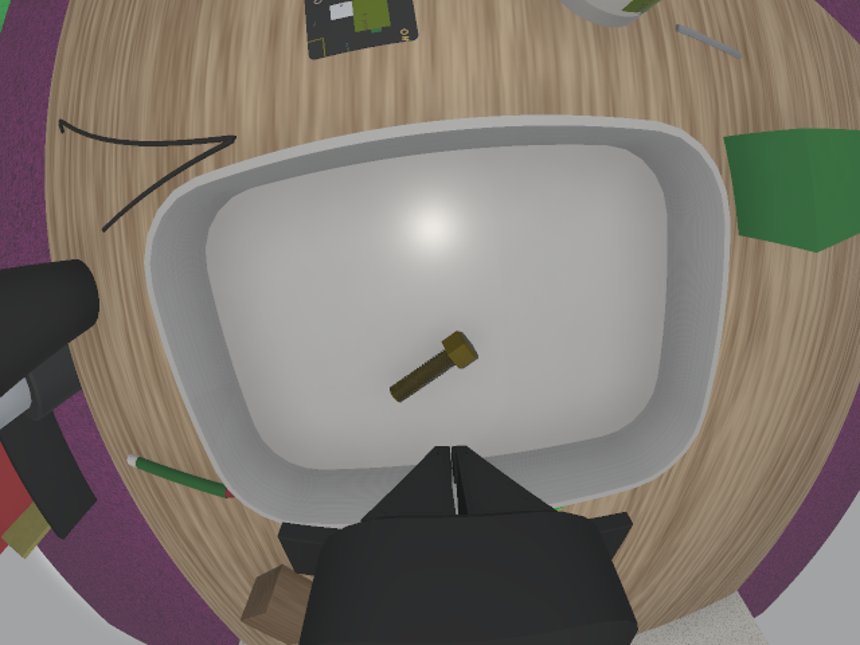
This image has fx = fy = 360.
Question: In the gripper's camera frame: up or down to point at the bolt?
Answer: Direction: up.

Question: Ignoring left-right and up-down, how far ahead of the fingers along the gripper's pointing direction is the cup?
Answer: Roughly 14 millimeters.

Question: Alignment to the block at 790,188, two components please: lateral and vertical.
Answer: Translate 175 millimeters to the right and 116 millimeters up.

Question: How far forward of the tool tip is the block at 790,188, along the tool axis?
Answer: The block at 790,188: 18 millimeters.

